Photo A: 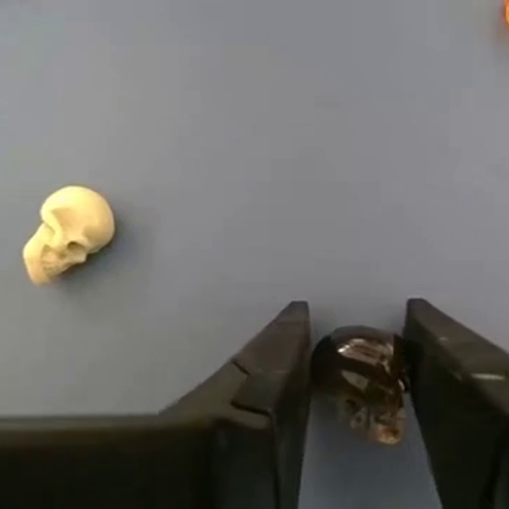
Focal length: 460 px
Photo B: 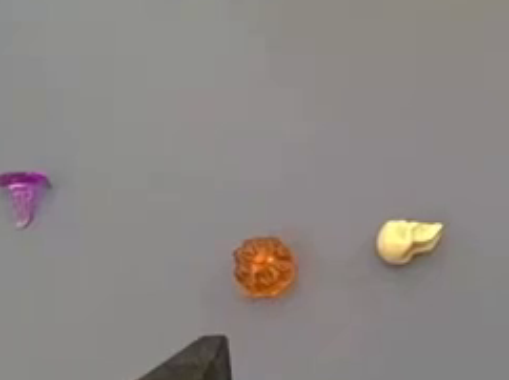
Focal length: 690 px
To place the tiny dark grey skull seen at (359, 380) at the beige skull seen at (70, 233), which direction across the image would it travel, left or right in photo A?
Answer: Left
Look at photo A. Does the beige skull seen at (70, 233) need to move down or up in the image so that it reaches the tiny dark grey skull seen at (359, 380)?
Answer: Down
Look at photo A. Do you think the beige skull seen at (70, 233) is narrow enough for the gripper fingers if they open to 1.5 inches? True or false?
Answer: True
